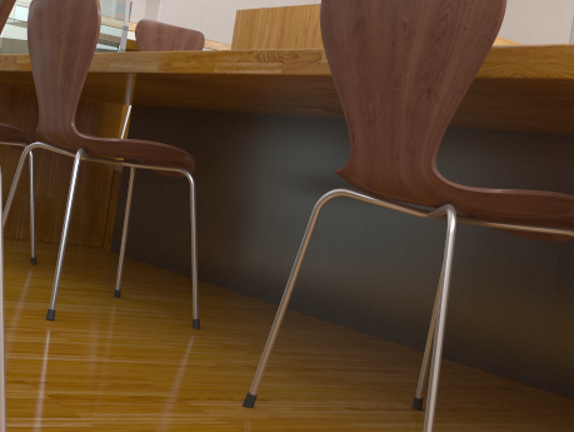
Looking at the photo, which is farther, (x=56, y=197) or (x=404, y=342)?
(x=56, y=197)

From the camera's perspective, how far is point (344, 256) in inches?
119

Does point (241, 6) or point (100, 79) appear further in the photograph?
point (241, 6)

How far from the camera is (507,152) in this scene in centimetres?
258

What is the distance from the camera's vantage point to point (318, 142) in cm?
317

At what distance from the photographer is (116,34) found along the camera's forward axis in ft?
14.4

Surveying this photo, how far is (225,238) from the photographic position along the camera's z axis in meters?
3.51

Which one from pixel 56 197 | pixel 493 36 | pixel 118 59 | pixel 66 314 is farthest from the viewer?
pixel 56 197

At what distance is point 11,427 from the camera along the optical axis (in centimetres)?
140

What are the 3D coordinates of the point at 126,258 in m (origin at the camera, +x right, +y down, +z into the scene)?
(-0.58, 0.15, 3.99)

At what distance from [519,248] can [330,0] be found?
1.01m

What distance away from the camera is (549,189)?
2465 millimetres

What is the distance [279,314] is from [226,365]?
0.41m

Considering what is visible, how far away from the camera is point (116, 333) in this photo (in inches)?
89.5

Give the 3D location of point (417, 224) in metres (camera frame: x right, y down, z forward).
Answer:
(0.33, 0.02, 2.80)

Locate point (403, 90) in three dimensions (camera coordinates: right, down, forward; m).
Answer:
(0.16, -0.17, 1.56)

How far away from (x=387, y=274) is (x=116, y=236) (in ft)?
5.06

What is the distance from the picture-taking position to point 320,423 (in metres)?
1.72

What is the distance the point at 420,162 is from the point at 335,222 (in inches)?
60.1

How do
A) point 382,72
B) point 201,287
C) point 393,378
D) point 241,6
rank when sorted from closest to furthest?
point 382,72 → point 393,378 → point 201,287 → point 241,6

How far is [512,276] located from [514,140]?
1.02 feet

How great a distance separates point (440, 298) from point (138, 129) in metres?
2.75

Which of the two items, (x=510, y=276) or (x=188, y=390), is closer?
(x=188, y=390)
